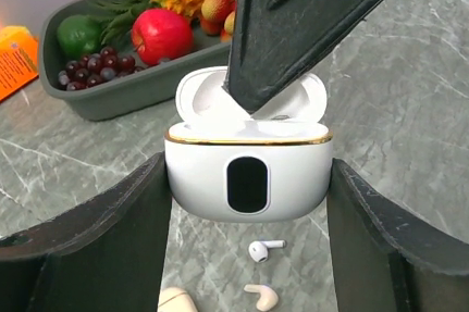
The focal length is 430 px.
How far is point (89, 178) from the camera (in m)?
0.467
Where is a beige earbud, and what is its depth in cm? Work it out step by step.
Position in the image: (268, 299)
Edges: (251, 285), (273, 307)
Apparent span = √((273 - 251)² + (307 - 285)²) = 31 px
True span ≈ 2.5 cm
Depth = focal length · true span / apparent span = 430 · 2.5 / 31 = 34.7 cm
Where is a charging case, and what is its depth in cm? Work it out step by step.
Position in the image: (242, 167)
Edges: (165, 139), (332, 153)
Apparent span = √((332 - 165)² + (153 - 139)²) = 168 px
True span ≈ 5.2 cm
Depth = focal length · true span / apparent span = 430 · 5.2 / 168 = 13.3 cm
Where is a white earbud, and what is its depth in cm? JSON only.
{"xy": [258, 249], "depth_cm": 36.4}
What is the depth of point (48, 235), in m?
0.080
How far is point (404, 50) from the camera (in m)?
0.547
